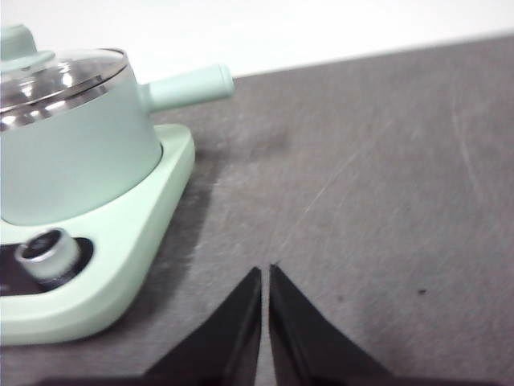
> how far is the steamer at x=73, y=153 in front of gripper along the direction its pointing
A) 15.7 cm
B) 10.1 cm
A
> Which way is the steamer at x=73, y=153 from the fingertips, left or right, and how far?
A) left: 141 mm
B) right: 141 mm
A
